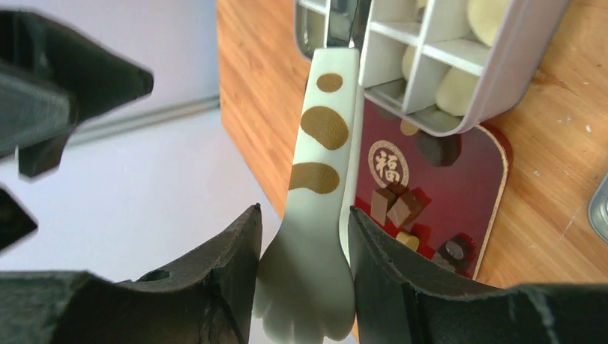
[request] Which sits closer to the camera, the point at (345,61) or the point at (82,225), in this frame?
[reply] the point at (345,61)
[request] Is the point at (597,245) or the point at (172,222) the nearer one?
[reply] the point at (597,245)
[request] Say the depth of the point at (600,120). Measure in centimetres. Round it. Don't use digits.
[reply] seventeen centimetres
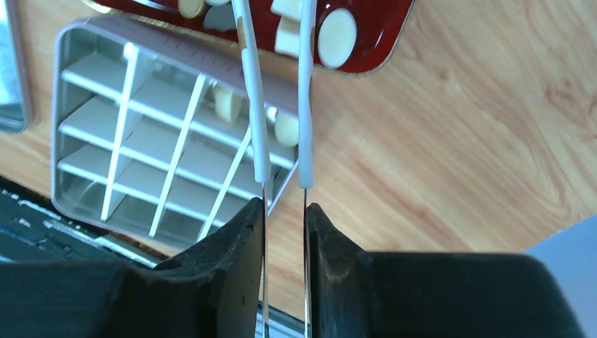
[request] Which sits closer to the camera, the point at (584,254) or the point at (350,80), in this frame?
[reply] the point at (350,80)
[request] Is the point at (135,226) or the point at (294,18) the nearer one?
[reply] the point at (294,18)
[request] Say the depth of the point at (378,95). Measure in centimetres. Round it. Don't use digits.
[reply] twenty-eight centimetres
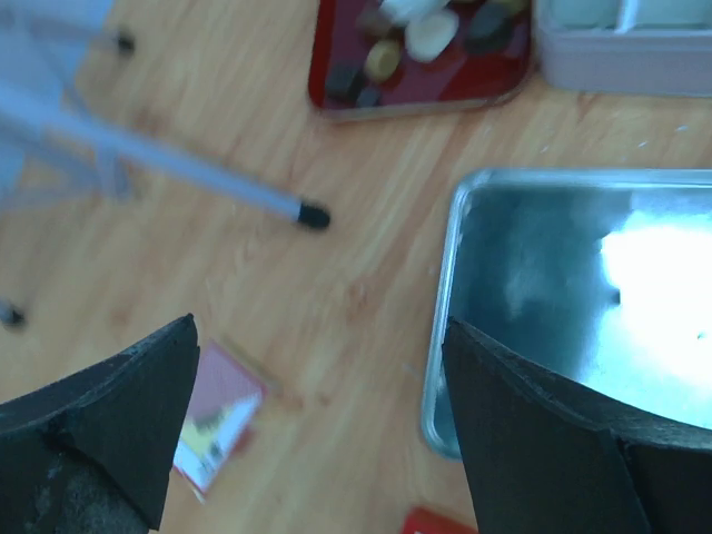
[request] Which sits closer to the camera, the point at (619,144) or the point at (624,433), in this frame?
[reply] the point at (624,433)
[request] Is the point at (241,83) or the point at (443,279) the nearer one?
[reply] the point at (443,279)
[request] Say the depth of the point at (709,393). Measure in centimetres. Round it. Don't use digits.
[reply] twenty-six centimetres
